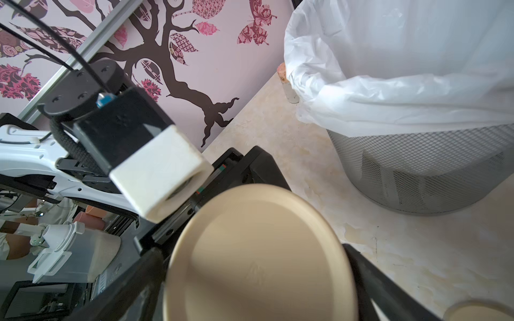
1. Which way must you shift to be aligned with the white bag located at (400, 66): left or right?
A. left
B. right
B
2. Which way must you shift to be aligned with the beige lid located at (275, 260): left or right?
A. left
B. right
B
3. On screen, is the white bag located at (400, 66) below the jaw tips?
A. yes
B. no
B
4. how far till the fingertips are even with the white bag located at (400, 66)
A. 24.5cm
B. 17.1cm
A
